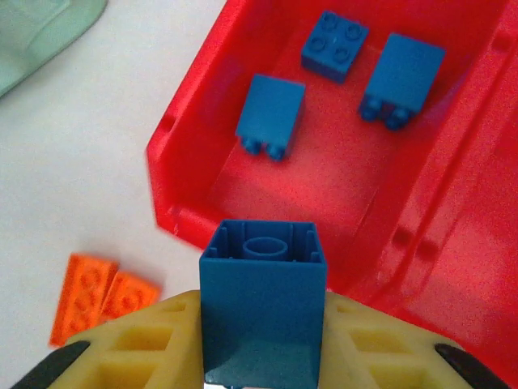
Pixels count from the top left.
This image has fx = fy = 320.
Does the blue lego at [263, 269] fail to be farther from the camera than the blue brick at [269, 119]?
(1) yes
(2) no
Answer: (1)
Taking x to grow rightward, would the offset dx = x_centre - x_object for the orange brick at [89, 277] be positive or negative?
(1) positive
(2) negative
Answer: (1)
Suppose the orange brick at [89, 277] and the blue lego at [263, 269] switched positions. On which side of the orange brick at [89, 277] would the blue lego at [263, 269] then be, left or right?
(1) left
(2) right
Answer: (1)
